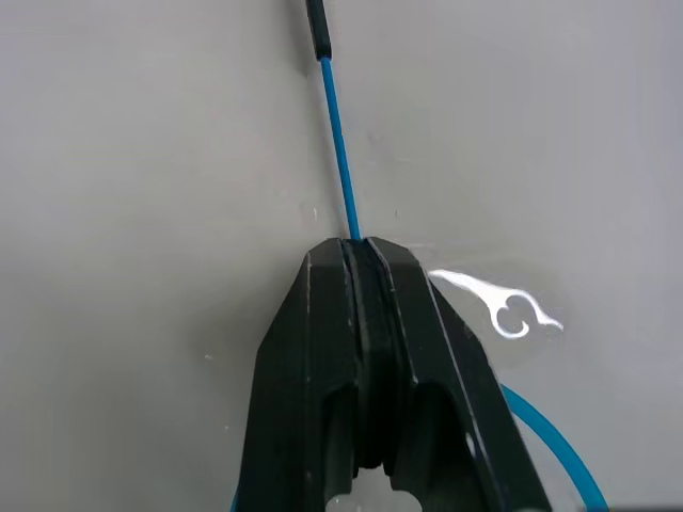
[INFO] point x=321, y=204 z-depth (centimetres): 10.1
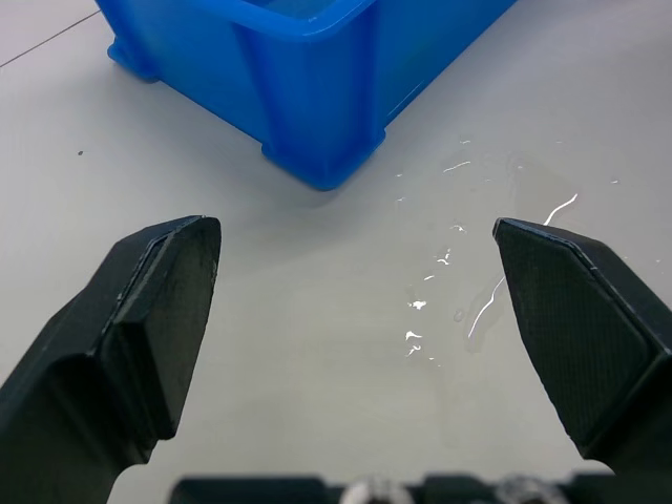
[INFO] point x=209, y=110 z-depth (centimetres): 26.0
